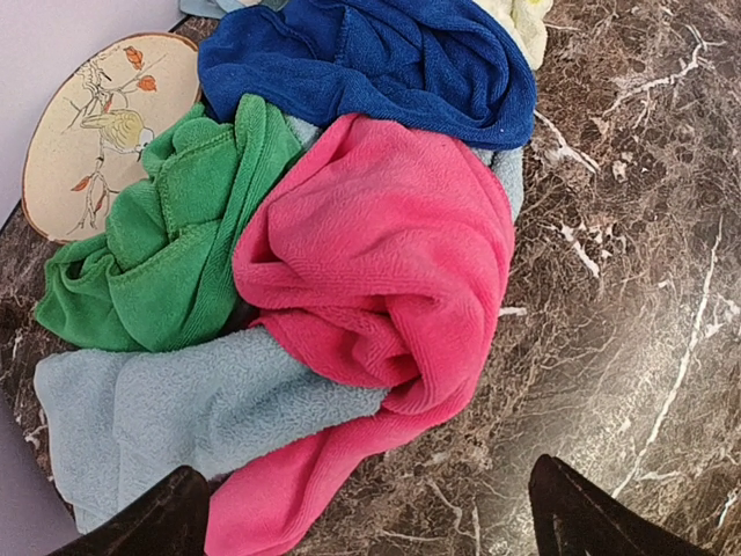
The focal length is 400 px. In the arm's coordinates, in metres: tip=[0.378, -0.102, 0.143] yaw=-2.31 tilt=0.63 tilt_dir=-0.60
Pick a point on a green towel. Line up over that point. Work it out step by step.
Green towel: pixel (145, 286)
Where the gripper would land: (386, 434)
Offset right in the image ~ -0.125 m
Offset up in the image ~ 0.070 m
Image right, in the arm's axes = (cos(yaw), sin(yaw)) = (cos(-2.31), sin(-2.31)) = (-0.674, -0.739)
Image up, in the arm's axes = (-sin(yaw), cos(yaw)) = (0.739, -0.674)
Move = offset right * image right + offset up * image up = -0.125 * (-0.674, -0.739) + 0.070 * (0.739, -0.674) = (0.136, 0.045) m
Target = tip + move = (0.378, -0.102) + (0.136, 0.045) = (0.514, -0.057) m
Length of the move = sqrt(0.136**2 + 0.045**2) = 0.143 m
Lined up already (within 0.02 m)? 0.143 >= 0.02, so no
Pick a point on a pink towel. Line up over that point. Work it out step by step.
Pink towel: pixel (372, 260)
Where the gripper would land: (386, 434)
Offset right in the image ~ -0.002 m
Offset up in the image ~ 0.069 m
Image right, in the arm's axes = (cos(yaw), sin(yaw)) = (cos(-2.31), sin(-2.31)) = (-0.674, -0.739)
Image up, in the arm's axes = (-sin(yaw), cos(yaw)) = (0.739, -0.674)
Move = offset right * image right + offset up * image up = -0.002 * (-0.674, -0.739) + 0.069 * (0.739, -0.674) = (0.052, -0.045) m
Target = tip + move = (0.378, -0.102) + (0.052, -0.045) = (0.430, -0.147) m
Length of the move = sqrt(0.052**2 + (-0.045)**2) = 0.069 m
Lined up already (within 0.02 m)? 0.069 >= 0.02, so no
